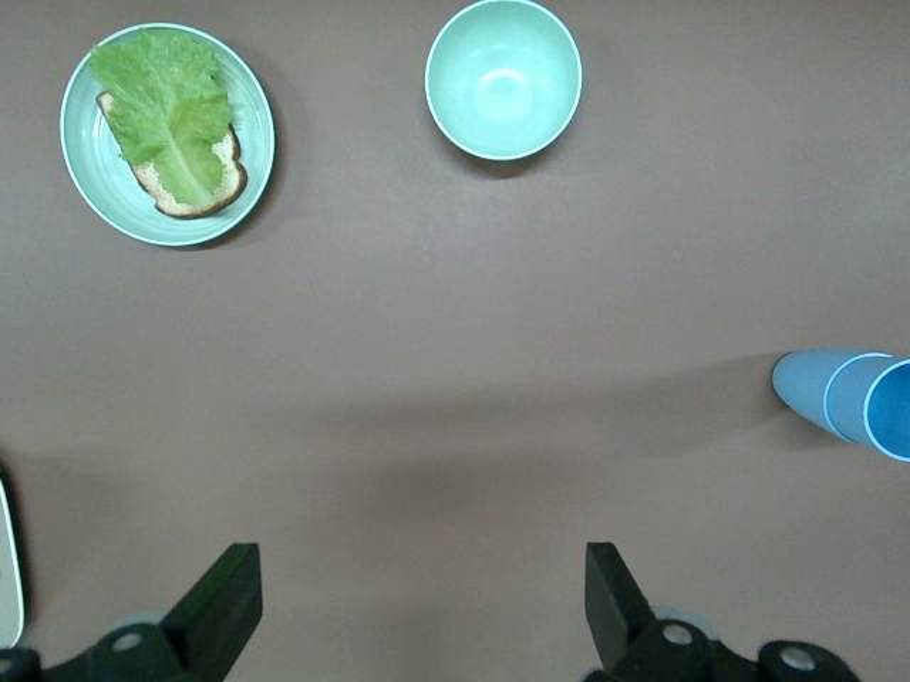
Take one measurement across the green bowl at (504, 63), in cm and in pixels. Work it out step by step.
True span ~ 13.6 cm
Opposite edges: (425, 80), (580, 80)
Apparent span = 580 - 425 = 155 px
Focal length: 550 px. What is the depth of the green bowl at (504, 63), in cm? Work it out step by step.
Distance = focal length * true span / apparent span = 550 * 13.6 / 155 = 48.3 cm
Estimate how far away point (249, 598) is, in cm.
14.4
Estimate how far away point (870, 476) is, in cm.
56.5
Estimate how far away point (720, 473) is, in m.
0.566
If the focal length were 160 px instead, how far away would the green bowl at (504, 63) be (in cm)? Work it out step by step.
Distance = focal length * true span / apparent span = 160 * 13.6 / 155 = 14.0 cm
